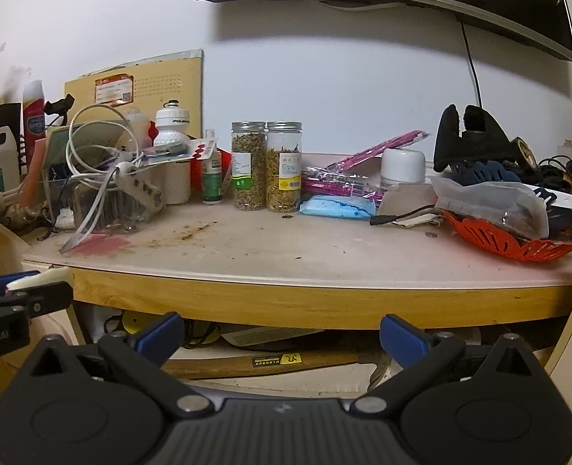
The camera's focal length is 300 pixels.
Can you tell how far the spot at pixel (x=75, y=163) is from the camera?
Answer:
0.361 metres
The spot at pixel (x=280, y=147) or the spot at pixel (x=225, y=308), farther from camera?
Answer:
the spot at pixel (x=280, y=147)
depth from camera for the spot at pixel (x=498, y=165)
Answer:
0.291 metres
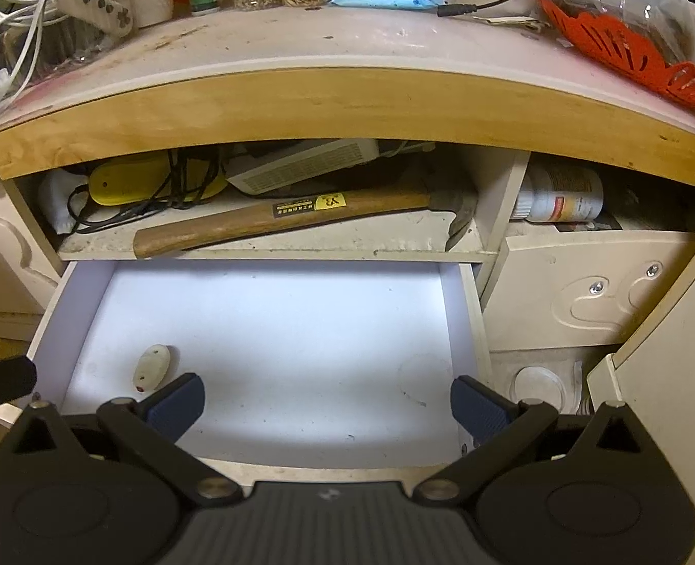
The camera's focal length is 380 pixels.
Can you tell how far the spot at pixel (x=296, y=15) is from the camera?
Answer:
0.283 metres
The spot at pixel (x=500, y=199) or the spot at pixel (x=236, y=285), farther from camera?
Answer:
the spot at pixel (x=236, y=285)
depth from camera for the spot at pixel (x=314, y=429)
Answer:
0.305 metres
